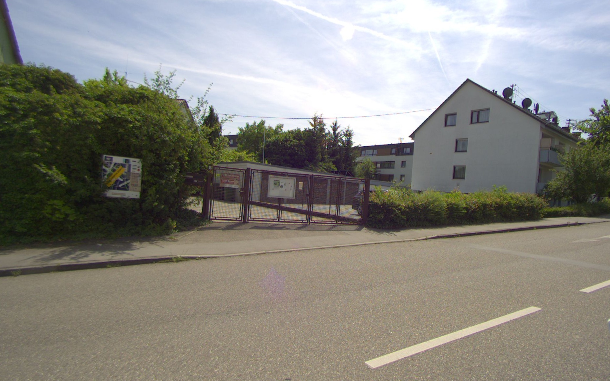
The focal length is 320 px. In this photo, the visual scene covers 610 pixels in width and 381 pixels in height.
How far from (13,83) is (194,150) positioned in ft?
15.4

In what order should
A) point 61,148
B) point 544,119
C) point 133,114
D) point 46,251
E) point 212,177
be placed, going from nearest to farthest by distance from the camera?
point 46,251
point 61,148
point 133,114
point 212,177
point 544,119

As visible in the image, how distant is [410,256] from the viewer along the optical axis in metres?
7.43

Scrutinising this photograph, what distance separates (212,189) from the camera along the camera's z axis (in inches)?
392

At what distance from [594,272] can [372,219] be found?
6.19m

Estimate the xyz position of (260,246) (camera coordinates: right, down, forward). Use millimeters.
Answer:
(-1097, 1333, 7996)

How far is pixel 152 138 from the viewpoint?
8.57 metres

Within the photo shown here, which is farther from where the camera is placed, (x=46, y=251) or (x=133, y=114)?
(x=133, y=114)

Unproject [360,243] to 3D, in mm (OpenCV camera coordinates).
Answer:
(1553, 1433, 9013)

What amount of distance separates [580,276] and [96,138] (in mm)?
11126

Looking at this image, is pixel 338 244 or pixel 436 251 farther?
pixel 338 244

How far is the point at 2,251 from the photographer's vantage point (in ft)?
21.4

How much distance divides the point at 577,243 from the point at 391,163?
63.3 m

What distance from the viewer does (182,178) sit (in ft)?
31.6

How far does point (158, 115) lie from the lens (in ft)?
29.5

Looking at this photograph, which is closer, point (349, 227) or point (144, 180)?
point (144, 180)

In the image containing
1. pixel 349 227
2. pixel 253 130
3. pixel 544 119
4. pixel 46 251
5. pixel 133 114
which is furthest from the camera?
pixel 253 130

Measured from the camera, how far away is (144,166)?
339 inches

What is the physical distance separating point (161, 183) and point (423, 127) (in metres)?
32.8

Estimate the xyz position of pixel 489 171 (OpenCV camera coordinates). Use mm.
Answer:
(17321, -1713, 30155)

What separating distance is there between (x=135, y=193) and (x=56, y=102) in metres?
2.77

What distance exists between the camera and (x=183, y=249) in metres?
7.24

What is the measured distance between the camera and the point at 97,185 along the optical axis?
27.2 ft
